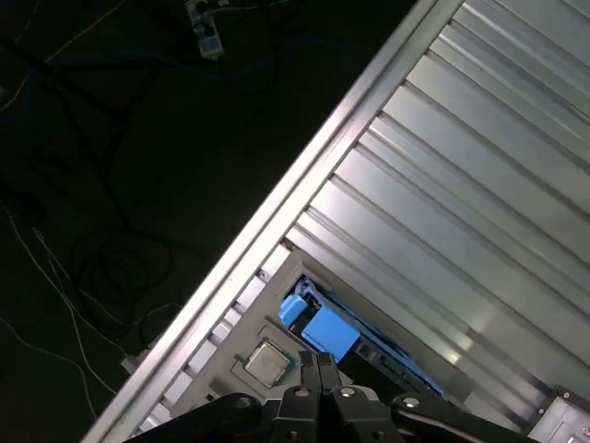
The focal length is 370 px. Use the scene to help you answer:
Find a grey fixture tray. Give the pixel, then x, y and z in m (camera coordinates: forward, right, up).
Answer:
[231, 346], at (0.351, -0.061, -0.116)

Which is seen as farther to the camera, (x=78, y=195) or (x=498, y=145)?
(x=78, y=195)

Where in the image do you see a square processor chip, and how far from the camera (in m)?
(268, 363), 0.338 m

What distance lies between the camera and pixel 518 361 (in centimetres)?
35.2

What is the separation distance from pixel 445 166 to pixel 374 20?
1.087m

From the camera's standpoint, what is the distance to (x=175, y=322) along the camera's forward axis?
362 millimetres

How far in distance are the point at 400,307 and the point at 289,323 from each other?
192 millimetres

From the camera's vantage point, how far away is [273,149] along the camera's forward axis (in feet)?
3.989

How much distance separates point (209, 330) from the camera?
361 millimetres

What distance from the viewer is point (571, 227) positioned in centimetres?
35.6

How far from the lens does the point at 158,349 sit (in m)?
0.361

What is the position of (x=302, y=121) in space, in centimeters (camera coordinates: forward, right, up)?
(121.8, 2.6, 35.1)

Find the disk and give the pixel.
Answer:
(324,333)

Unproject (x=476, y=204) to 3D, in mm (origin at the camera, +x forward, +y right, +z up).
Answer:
(359, 179, 22)

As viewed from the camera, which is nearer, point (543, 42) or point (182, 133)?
point (543, 42)

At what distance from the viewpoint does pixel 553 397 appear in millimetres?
342

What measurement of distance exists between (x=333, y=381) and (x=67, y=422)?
4.775 ft

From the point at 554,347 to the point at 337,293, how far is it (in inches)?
8.58

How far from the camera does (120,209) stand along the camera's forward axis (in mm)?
1206

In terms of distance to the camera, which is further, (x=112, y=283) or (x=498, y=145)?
(x=112, y=283)
